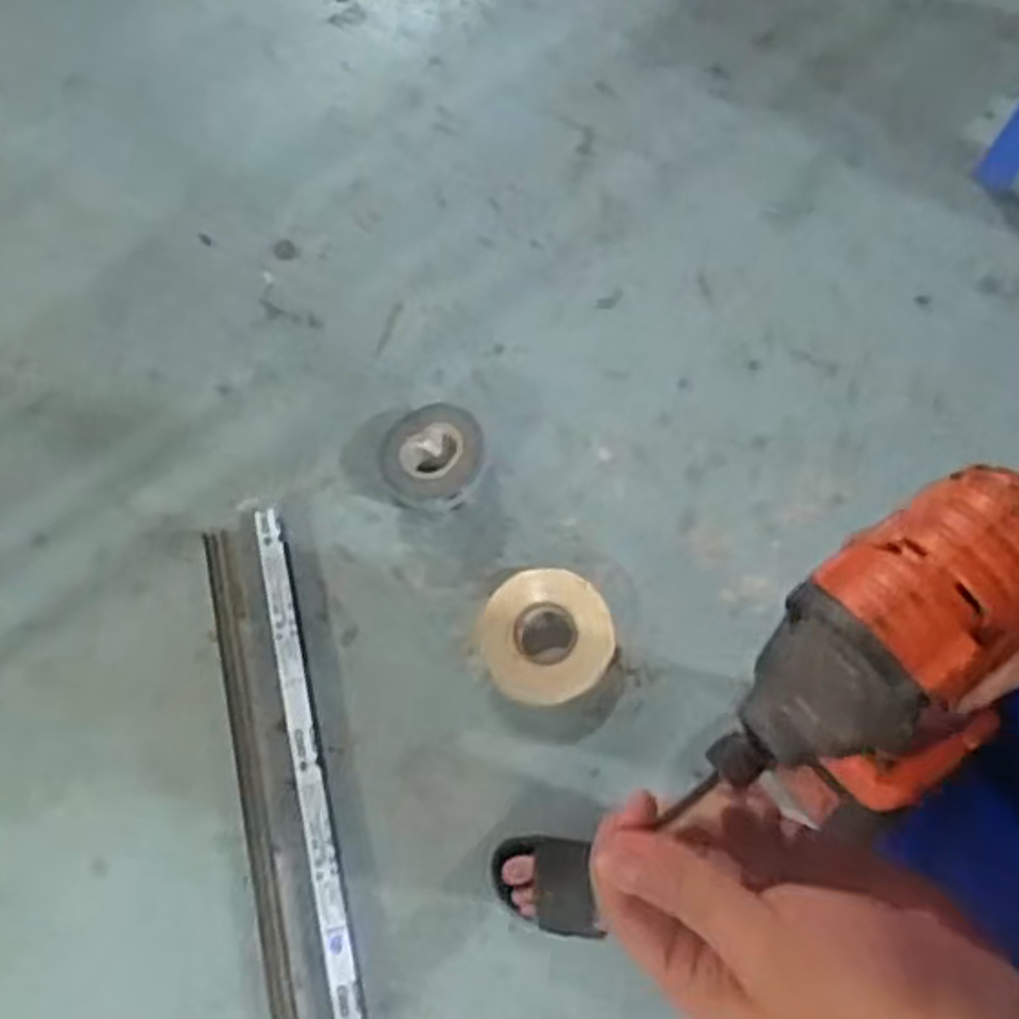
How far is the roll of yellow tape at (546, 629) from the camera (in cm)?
149.2
